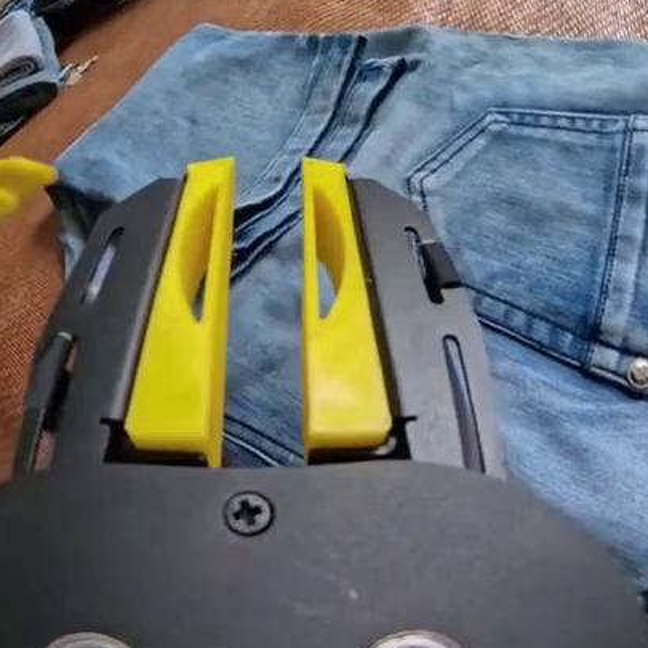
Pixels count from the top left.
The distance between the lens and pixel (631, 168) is 27.6 cm.
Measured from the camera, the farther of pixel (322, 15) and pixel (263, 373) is pixel (322, 15).
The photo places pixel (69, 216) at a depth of 50.7 cm.
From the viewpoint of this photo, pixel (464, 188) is 33.4 cm away.
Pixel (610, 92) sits 30.0 cm from the camera.
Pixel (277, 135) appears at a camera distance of 42.8 cm.
